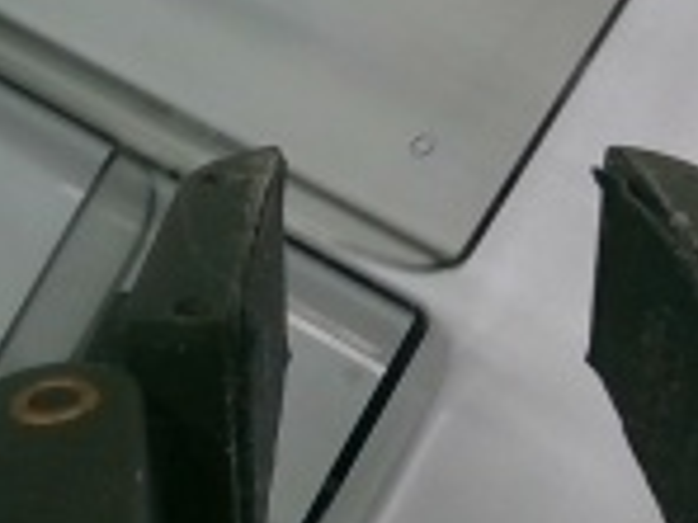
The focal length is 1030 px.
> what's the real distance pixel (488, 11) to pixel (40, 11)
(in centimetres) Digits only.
8.7
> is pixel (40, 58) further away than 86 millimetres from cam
Yes
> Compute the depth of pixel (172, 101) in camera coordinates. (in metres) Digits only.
0.190
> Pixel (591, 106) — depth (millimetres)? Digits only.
175
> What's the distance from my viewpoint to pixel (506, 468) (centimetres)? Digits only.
17.0
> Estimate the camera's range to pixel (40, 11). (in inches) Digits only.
7.8
